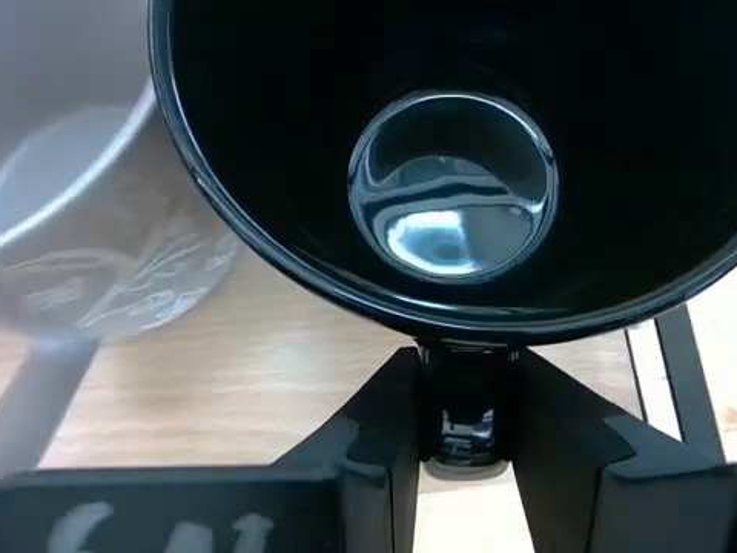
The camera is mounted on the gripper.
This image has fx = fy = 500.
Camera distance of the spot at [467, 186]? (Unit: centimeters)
14.1 centimeters from the camera.
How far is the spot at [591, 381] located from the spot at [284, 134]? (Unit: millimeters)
It comes to 277 millimeters.
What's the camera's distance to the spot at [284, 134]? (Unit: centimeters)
12.4 centimeters.
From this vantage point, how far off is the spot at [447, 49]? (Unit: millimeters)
That's 139 millimeters.
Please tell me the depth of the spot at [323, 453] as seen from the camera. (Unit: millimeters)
62 millimeters from the camera.
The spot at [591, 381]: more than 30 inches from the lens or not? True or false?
false
